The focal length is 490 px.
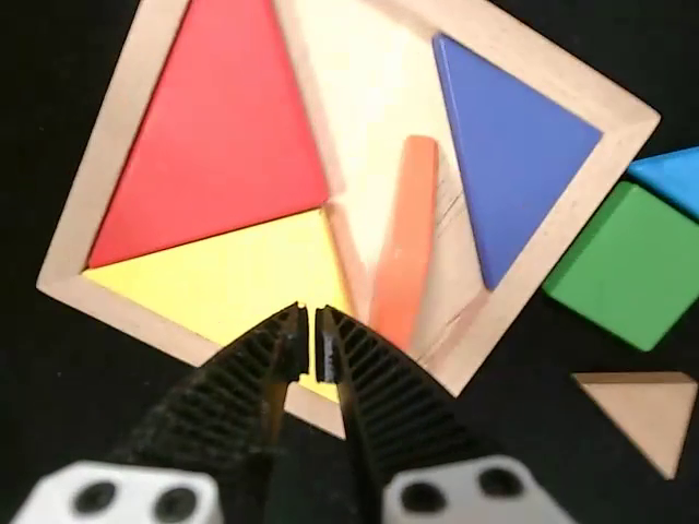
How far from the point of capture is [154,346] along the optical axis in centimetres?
15.1

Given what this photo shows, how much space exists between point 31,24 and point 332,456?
154 millimetres

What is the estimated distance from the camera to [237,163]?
0.438 feet

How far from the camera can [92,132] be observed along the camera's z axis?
0.139m

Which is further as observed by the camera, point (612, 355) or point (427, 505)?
point (612, 355)

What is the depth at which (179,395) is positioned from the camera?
0.315 ft

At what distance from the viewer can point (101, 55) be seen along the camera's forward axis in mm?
133

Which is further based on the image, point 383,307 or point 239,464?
point 383,307

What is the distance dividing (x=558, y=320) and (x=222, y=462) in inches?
4.28

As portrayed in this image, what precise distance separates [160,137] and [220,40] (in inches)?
1.15

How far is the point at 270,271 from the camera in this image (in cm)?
14.3

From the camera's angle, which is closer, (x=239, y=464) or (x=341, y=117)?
(x=239, y=464)

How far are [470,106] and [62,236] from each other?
4.59 inches

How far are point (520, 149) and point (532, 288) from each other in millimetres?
40

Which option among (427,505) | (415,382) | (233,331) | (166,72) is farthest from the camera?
(233,331)

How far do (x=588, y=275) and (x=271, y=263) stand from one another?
9.0cm

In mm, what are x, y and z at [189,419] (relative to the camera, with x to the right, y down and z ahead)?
(-28, 30, 91)

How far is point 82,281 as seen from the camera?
0.473ft

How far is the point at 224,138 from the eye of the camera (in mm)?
132

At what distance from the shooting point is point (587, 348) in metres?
0.151

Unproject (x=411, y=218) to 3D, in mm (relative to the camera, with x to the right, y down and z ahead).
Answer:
(18, -9, 129)

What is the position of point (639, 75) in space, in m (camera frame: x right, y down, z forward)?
(0.076, -0.046, 0.127)

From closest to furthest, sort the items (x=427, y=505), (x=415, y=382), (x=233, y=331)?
(x=427, y=505), (x=415, y=382), (x=233, y=331)
